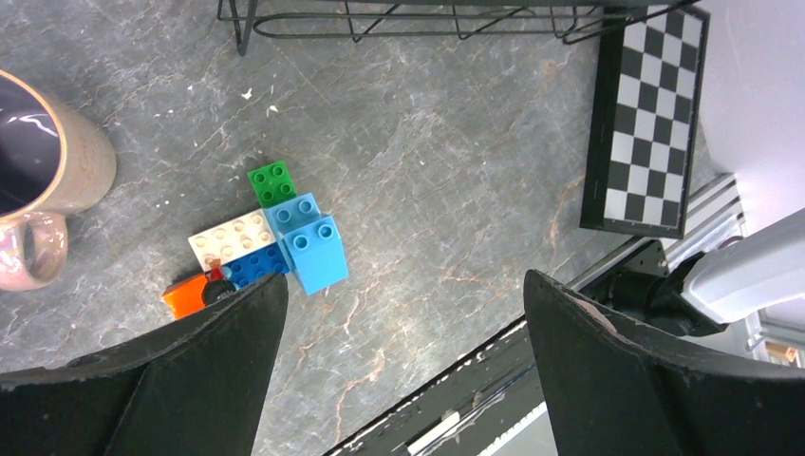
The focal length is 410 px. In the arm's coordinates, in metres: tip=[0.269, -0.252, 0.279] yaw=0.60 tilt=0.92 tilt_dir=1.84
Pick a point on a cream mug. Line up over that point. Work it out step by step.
Cream mug: at (40, 133)
Spot straight below the gripper: (330, 254)
Gap right in the picture: about -0.193 m
Gap up in the picture: about 0.091 m
Picture right, in the arm's axes = (cos(yaw), sin(yaw)) = (cos(0.60), sin(0.60)) = (0.825, 0.565)
Picture up, in the arm's axes = (-sin(yaw), cos(yaw)) = (-0.565, 0.825)
Move = gap right * picture right + gap up * picture up = -0.193 * (0.825, 0.565) + 0.091 * (-0.565, 0.825) = (-0.211, -0.034) m
New position = tip + move = (0.269, -0.252) + (-0.211, -0.034) = (0.058, -0.286) m
Length of the move = sqrt((-0.211)^2 + (-0.034)^2) = 0.214 m
Already lined up (within 0.02 m)? 0.214 >= 0.02, so no
